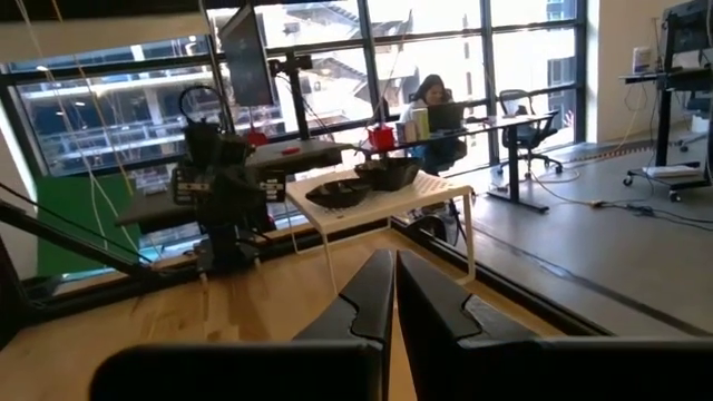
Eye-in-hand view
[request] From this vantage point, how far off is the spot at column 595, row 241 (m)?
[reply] Looks like 2.404 m.
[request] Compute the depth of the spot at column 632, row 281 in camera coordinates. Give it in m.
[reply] Roughly 1.920 m from the viewpoint.
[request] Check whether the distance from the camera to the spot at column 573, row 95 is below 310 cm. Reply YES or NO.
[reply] NO
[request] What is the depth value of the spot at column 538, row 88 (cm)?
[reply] Estimated at 433.5 cm.
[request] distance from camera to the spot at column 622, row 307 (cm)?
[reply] It's about 173.6 cm away.
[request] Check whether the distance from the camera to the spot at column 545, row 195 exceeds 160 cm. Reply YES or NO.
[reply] YES
